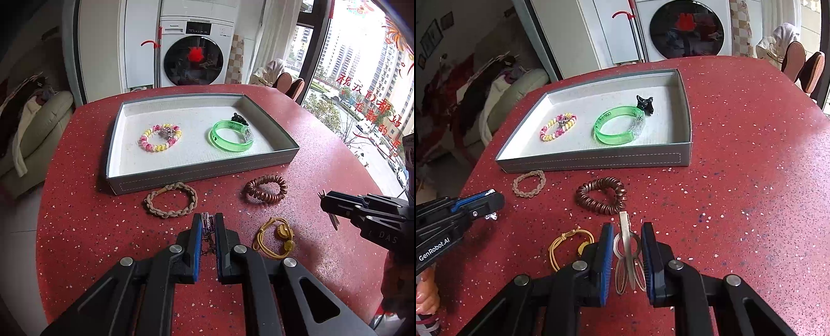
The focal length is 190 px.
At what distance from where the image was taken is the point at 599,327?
121 mm

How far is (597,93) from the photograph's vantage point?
37.9 cm

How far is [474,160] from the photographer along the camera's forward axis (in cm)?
111.5

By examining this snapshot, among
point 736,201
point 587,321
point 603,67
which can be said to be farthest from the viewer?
point 603,67

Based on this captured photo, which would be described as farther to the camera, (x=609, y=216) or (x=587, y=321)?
(x=609, y=216)

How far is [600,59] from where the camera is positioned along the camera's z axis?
40.79 inches

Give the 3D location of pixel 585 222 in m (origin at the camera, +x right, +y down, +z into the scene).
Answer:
(-0.040, 0.057, 0.195)

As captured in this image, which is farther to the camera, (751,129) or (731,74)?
(731,74)

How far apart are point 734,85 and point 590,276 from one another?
39.2 cm

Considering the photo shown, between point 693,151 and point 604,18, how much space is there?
1.29m

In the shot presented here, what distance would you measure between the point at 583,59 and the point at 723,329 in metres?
1.20

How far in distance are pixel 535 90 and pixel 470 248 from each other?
51.1 centimetres

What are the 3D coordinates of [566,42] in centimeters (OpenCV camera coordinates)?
(-32.8, -73.3, 89.8)

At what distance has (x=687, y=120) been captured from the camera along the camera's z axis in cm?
21.6

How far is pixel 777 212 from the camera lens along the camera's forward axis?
0.14m

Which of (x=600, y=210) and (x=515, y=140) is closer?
(x=600, y=210)

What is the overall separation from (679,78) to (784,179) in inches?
9.28

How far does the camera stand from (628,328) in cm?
11.7

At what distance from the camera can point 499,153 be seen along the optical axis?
27.3 centimetres

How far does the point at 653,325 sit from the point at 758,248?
4.51 inches

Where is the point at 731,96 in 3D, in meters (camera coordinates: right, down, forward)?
(0.188, -0.129, 0.283)

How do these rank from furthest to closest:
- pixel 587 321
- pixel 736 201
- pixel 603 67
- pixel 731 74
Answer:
1. pixel 603 67
2. pixel 731 74
3. pixel 736 201
4. pixel 587 321

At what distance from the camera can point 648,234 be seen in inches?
3.77
